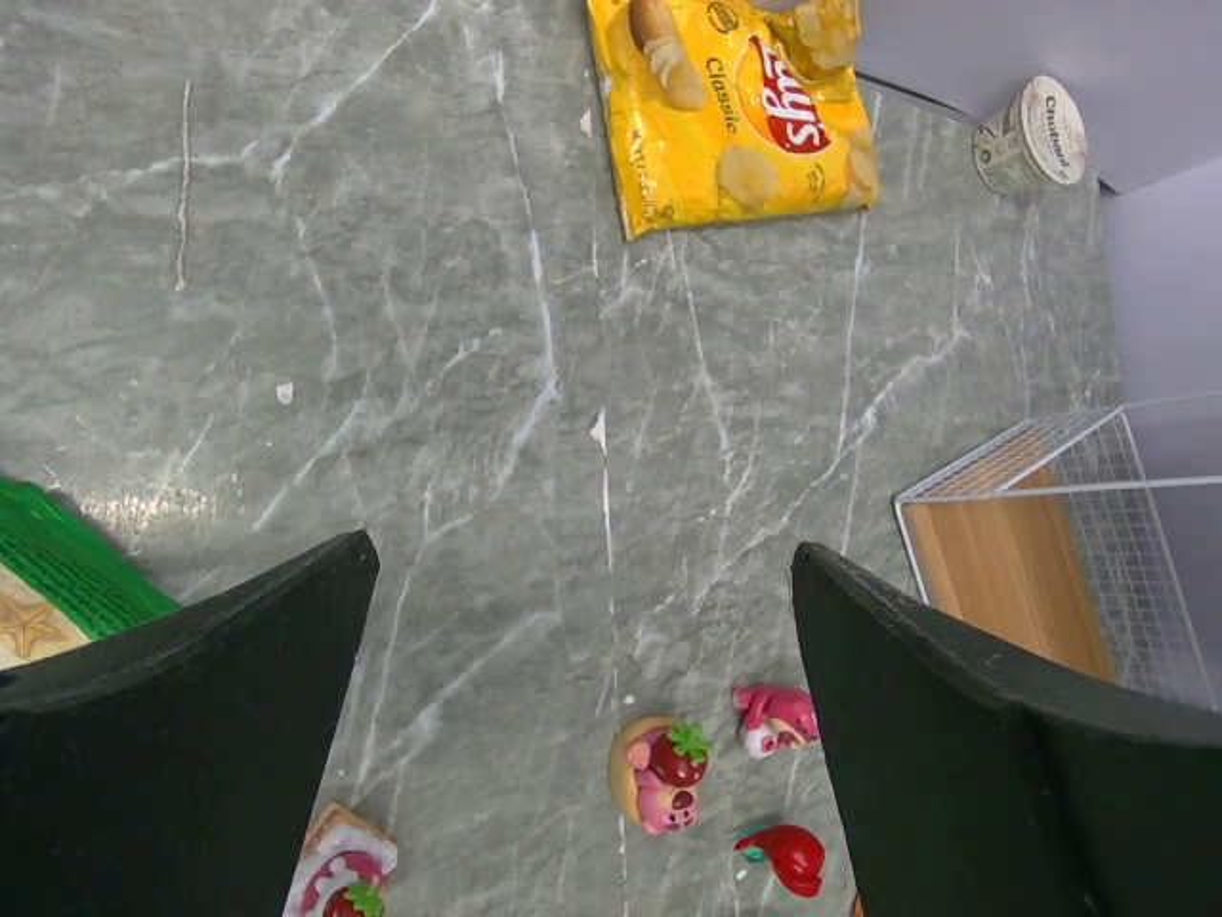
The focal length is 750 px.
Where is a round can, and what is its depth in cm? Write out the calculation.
Pixel: (1033, 144)
Endpoints: (973, 141), (1083, 127)
Apparent span = √((1083 − 973)² + (141 − 127)²) = 111 px
Actual span ≈ 9.4 cm
Depth = focal length × actual span / apparent span = 750 × 9.4 / 111 = 63.5 cm
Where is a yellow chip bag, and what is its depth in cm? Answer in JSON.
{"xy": [736, 113], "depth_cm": 49.6}
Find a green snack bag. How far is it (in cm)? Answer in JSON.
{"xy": [69, 591], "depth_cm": 25.8}
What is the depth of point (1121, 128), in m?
0.70
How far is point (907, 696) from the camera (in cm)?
9.0
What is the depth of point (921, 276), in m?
0.61
